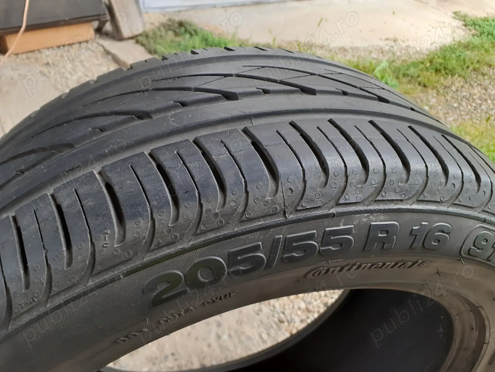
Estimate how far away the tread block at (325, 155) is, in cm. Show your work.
Edge pixels: (309, 121), (315, 207)
True span ≈ 4.6 cm
Apparent span = √((315 − 309)² + (207 − 121)²) = 86 px
Focal length ≈ 390 px
Distance = focal length × true span ÷ apparent span = 390 × 4.6 ÷ 86 = 20.9 cm
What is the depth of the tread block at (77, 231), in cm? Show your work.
Edge pixels: (64, 195), (78, 281)
True span ≈ 4.3 cm
Apparent span = √((78 − 64)² + (281 − 195)²) = 87 px
Distance = focal length × true span ÷ apparent span = 390 × 4.3 ÷ 87 = 19.3 cm
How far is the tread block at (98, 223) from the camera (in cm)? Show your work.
Edge pixels: (89, 171), (109, 267)
True span ≈ 4.8 cm
Apparent span = √((109 − 89)² + (267 − 171)²) = 98 px
Distance = focal length × true span ÷ apparent span = 390 × 4.8 ÷ 98 = 19.1 cm
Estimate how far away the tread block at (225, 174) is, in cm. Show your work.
Edge pixels: (218, 132), (222, 226)
True span ≈ 4.7 cm
Apparent span = √((222 − 218)² + (226 − 132)²) = 94 px
Distance = focal length × true span ÷ apparent span = 390 × 4.7 ÷ 94 = 19.5 cm
